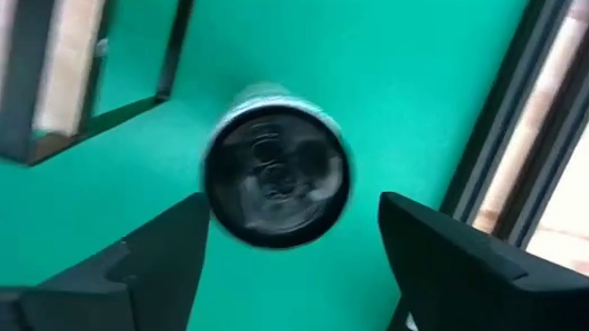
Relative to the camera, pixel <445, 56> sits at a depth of 290 mm.
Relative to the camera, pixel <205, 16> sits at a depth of 260 mm.
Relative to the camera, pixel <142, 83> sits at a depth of 269 mm.
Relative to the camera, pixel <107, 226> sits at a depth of 297 mm.
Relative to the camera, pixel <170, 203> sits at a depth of 298 mm.
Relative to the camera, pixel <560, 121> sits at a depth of 306 mm.
